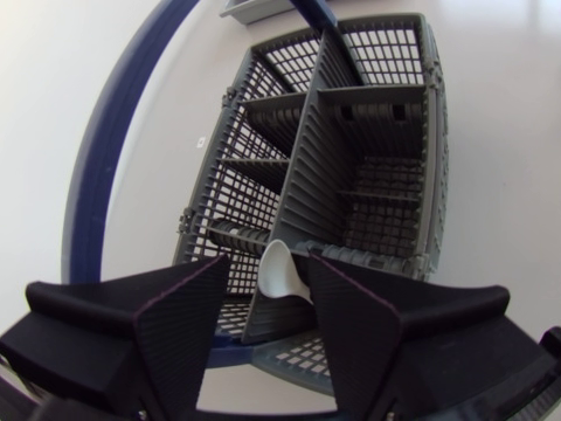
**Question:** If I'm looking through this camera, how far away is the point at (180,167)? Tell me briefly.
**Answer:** Roughly 0.406 metres from the viewpoint.

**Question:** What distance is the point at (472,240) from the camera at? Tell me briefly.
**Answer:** 0.175 metres or so.

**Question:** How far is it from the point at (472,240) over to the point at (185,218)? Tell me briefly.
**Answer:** Looks like 0.224 metres.

